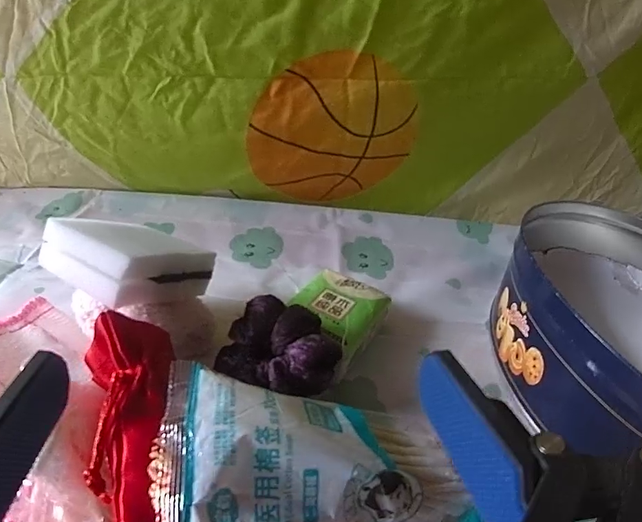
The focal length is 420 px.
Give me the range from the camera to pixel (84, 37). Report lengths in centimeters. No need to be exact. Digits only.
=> 28
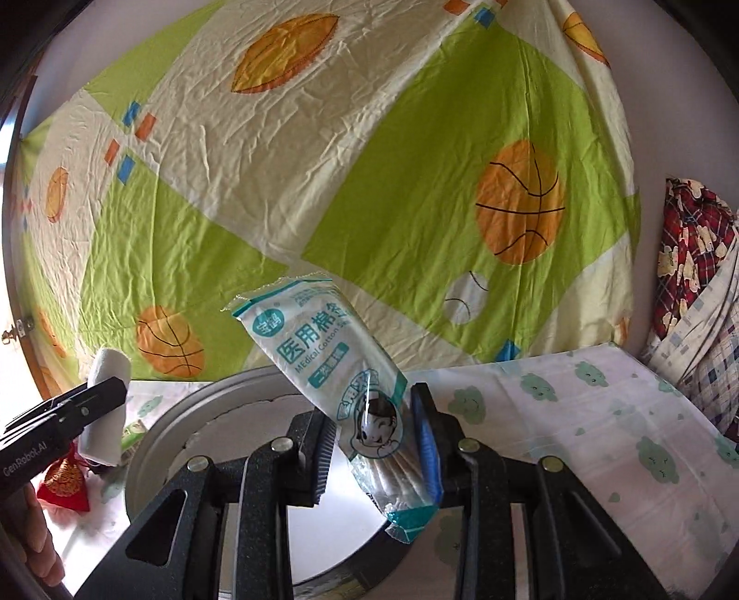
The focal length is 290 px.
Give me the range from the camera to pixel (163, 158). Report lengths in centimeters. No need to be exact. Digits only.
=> 26
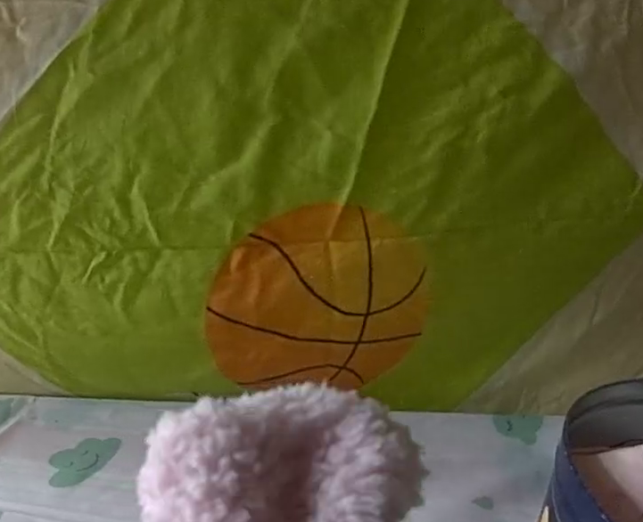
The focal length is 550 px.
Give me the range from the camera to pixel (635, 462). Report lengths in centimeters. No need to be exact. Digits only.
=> 21
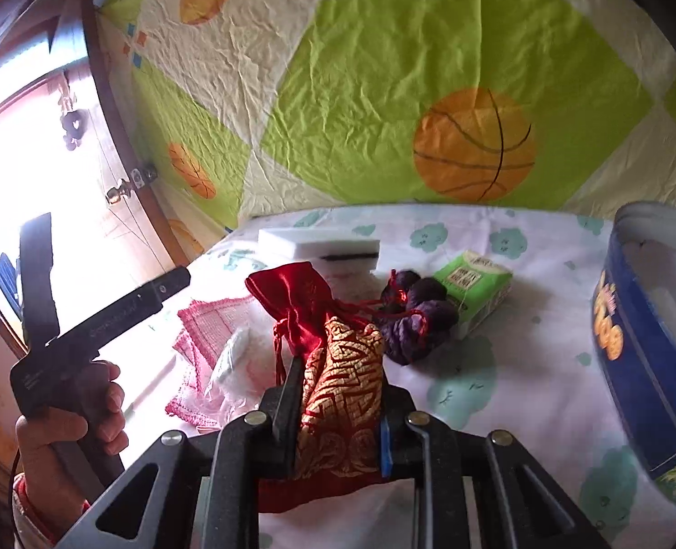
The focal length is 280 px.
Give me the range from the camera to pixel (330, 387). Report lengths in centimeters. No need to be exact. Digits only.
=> 9
